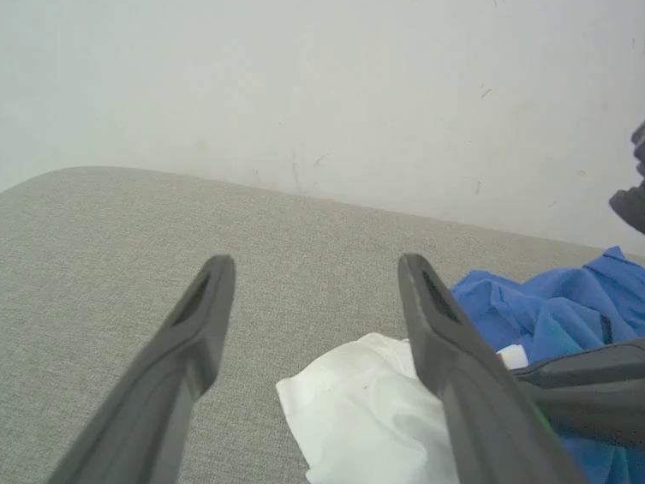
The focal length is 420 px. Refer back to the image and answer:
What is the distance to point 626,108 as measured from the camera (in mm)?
491

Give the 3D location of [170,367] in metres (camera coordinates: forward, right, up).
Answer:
(0.075, -0.026, -0.021)

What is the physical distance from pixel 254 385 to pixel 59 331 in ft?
0.42

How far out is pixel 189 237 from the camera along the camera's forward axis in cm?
36.7

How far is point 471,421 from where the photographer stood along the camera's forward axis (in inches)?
2.62

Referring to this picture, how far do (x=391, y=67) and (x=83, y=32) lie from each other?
0.42 meters

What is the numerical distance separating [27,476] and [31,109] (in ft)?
2.05

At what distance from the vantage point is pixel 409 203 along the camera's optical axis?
2.023ft

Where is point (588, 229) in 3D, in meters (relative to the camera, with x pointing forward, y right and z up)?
(0.589, 0.377, 0.017)

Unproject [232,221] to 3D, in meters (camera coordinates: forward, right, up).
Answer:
(0.400, -0.084, 0.019)

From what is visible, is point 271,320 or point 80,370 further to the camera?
point 271,320

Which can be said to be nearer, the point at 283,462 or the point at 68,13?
the point at 283,462

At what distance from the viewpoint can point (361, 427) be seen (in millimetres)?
196

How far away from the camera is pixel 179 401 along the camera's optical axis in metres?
0.07

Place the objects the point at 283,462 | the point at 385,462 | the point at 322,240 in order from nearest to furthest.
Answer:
the point at 385,462
the point at 283,462
the point at 322,240

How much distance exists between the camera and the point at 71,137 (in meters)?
0.66

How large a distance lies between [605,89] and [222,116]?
1.623ft

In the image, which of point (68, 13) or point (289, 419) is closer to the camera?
point (289, 419)

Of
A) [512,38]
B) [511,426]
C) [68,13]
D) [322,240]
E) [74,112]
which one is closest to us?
[511,426]

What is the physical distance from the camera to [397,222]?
447mm

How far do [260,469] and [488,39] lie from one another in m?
0.49

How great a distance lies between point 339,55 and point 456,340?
1.666ft

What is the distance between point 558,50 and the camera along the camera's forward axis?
470 millimetres
